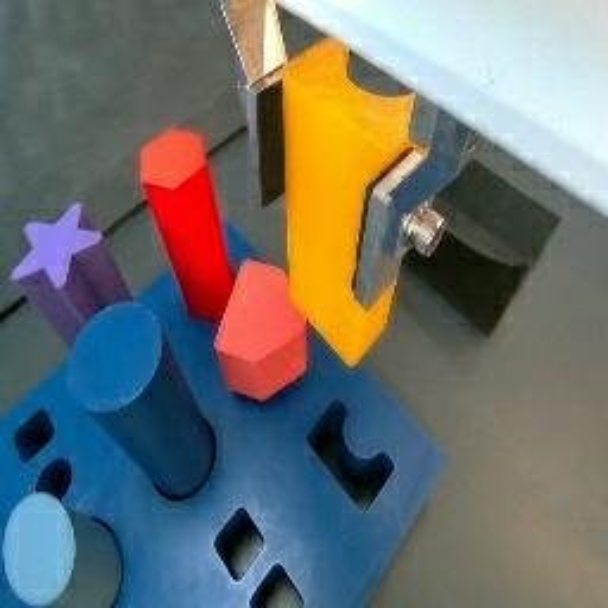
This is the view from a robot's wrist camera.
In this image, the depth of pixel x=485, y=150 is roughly 43.3 centimetres.
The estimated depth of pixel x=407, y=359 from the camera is 32.0 centimetres.
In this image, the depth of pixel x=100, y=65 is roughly 37.7 centimetres.
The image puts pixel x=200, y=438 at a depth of 21.4 centimetres.
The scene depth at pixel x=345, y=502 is 22.4 centimetres.
